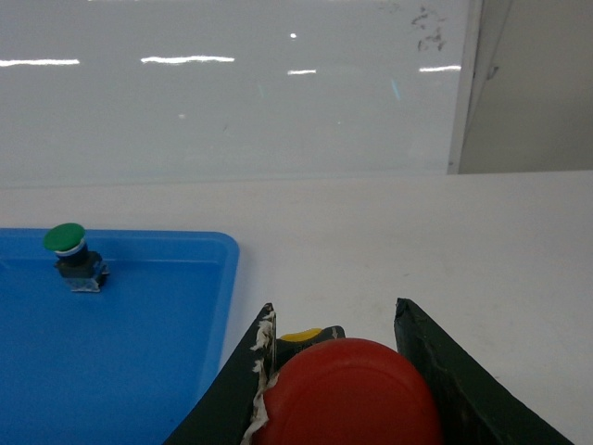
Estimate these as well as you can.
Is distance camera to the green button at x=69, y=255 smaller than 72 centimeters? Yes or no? Yes
